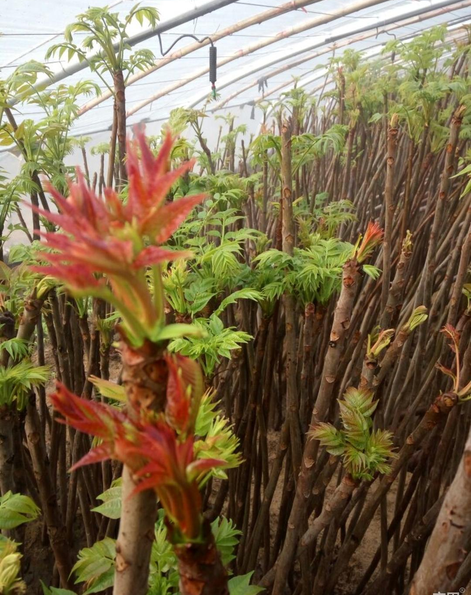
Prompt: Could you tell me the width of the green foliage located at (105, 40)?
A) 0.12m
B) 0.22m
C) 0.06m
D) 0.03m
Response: B)

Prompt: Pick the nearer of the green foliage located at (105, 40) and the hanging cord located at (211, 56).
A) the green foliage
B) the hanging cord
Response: A)

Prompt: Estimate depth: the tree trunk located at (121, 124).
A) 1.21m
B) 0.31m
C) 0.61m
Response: A)

